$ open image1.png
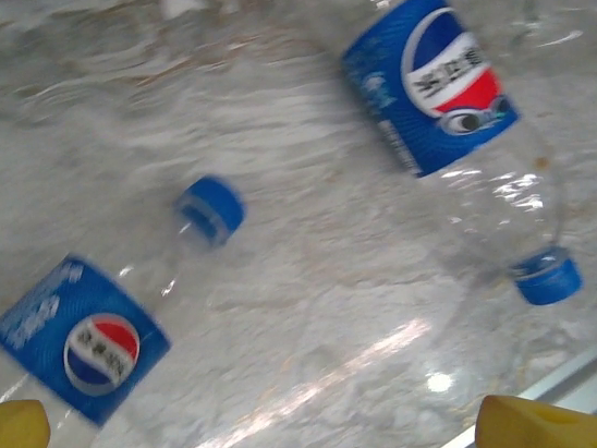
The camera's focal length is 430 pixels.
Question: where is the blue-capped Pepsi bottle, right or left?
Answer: right

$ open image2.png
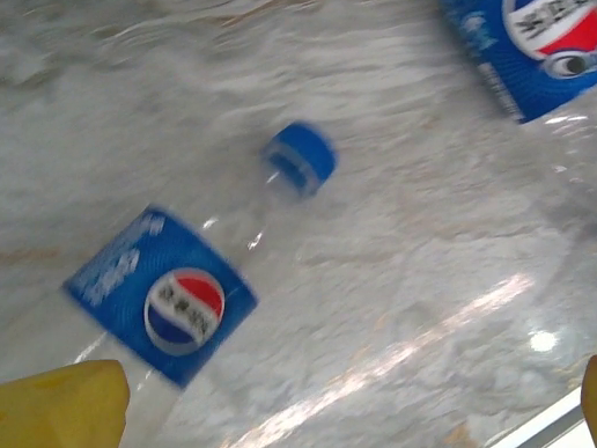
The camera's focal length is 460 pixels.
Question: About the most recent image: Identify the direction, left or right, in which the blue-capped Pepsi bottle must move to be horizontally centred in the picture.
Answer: left

